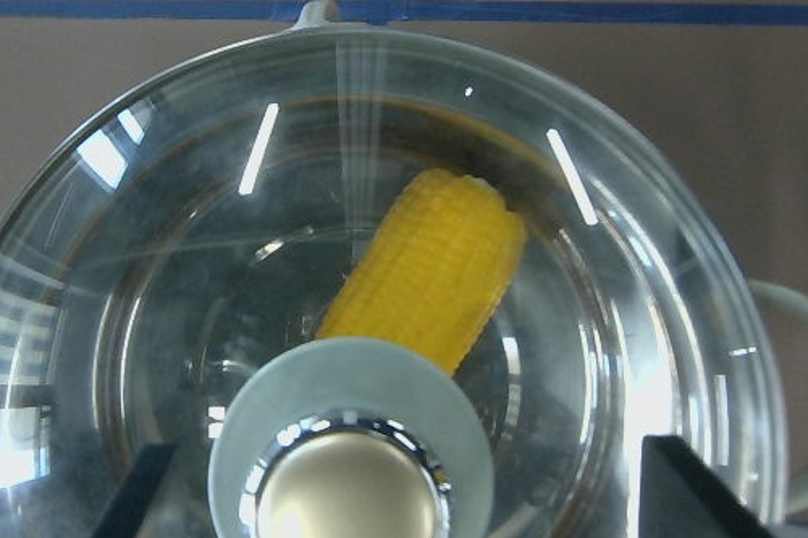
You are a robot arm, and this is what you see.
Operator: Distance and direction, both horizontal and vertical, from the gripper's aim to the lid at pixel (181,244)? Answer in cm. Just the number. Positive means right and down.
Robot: [-7.7, -2.2]
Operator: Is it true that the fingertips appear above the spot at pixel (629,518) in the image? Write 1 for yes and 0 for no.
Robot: 1
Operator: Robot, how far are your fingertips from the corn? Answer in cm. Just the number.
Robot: 9.8
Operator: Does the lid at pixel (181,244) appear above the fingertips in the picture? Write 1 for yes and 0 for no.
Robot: 1
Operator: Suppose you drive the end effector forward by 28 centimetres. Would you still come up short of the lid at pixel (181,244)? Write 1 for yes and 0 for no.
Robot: 0
